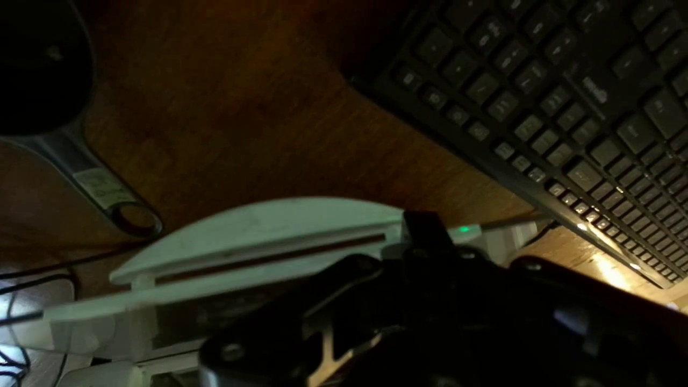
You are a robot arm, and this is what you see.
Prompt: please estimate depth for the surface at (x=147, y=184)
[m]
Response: 0.228 m

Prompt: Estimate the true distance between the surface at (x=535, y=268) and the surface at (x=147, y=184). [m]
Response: 0.206 m

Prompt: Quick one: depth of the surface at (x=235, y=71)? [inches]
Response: 7.5 in

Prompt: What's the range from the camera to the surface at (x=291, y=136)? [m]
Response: 0.222 m

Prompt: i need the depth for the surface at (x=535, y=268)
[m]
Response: 0.118 m

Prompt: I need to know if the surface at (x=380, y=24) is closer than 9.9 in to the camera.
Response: yes

